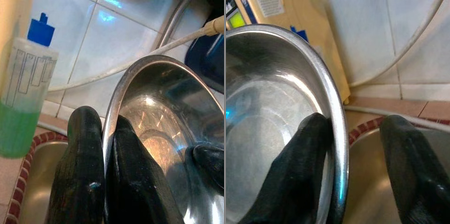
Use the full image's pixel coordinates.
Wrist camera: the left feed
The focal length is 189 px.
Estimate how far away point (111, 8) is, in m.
0.392
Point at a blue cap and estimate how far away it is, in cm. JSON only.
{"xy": [40, 32], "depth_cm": 23.3}
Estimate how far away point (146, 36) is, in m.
0.426
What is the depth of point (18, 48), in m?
0.226
